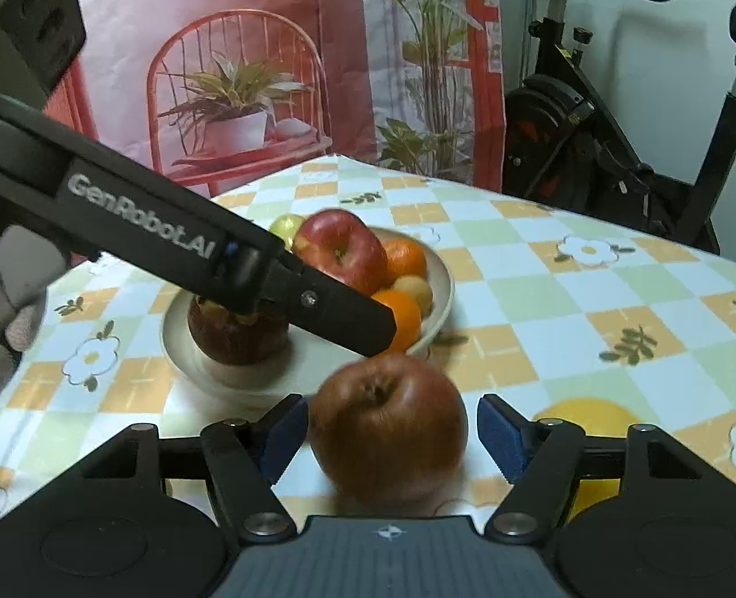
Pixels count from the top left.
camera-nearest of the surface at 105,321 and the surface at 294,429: The surface at 294,429
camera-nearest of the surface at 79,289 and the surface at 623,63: The surface at 79,289
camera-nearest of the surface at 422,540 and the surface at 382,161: The surface at 422,540
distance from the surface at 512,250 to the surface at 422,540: 322 millimeters
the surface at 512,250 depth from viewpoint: 343 millimeters
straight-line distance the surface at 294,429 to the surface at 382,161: 985 millimeters
